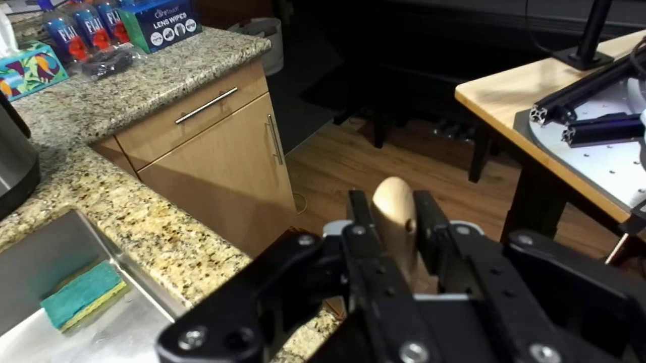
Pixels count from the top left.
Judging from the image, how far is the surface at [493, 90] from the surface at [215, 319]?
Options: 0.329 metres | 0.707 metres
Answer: 0.707 metres
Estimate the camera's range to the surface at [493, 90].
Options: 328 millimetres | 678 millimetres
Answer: 678 millimetres
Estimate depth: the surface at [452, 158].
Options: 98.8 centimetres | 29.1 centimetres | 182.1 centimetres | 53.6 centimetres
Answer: 182.1 centimetres
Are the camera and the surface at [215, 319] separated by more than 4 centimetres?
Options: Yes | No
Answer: Yes
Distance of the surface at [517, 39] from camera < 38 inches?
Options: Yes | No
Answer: No
